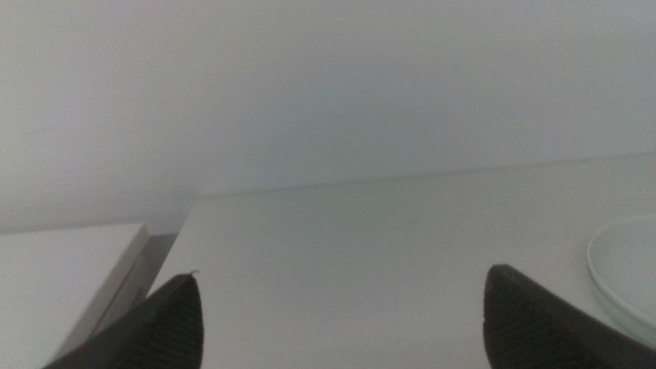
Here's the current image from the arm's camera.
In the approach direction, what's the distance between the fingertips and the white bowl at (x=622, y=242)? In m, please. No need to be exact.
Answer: 0.30 meters
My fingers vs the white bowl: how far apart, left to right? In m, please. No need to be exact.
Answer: right: 0.29 meters
